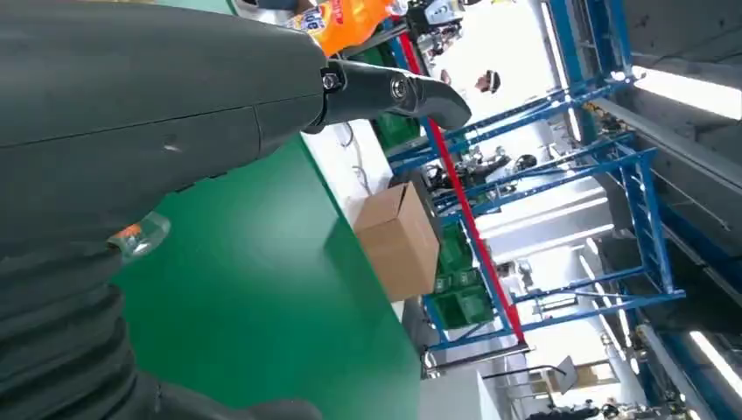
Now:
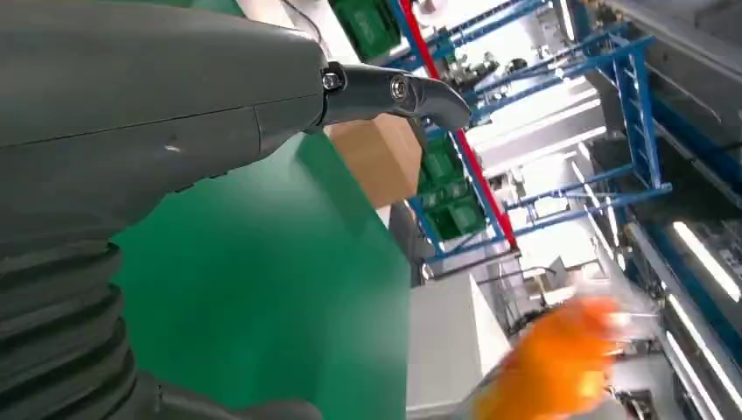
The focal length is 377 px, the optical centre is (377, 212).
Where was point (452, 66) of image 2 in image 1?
[465, 157]
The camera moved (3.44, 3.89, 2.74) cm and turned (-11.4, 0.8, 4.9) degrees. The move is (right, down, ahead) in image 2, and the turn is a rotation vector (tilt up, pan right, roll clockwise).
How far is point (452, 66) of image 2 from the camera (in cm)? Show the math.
In image 1: (465, 157)
Lens distortion: small
With the camera's turn undone = (465, 157) rotated by (11.4, -0.8, -4.9) degrees = (455, 70)
Parallax in y = 70 − 66 = 4 px, too small to triangulate
Depth by eye ≈ 371.9 cm
